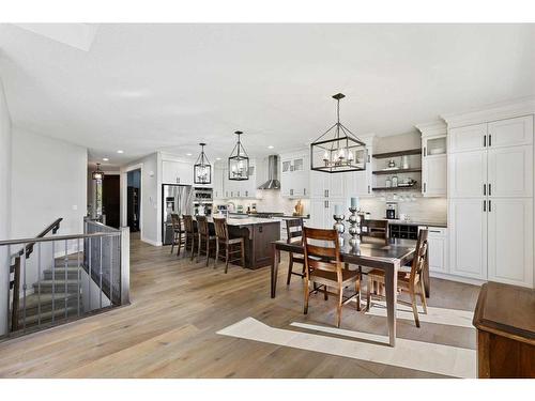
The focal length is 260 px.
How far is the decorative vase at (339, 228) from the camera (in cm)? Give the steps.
Opposite edges: (341, 214), (341, 246)
True span ≈ 37.9 cm
Apparent span = 246 - 214 = 32 px
Distance = focal length × true span / apparent span = 260 × 37.9 / 32 = 307.9 cm
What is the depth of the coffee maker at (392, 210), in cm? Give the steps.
Opposite edges: (391, 201), (391, 219)
True span ≈ 35.2 cm
Apparent span = 219 - 201 = 18 px
Distance = focal length × true span / apparent span = 260 × 35.2 / 18 = 508.4 cm
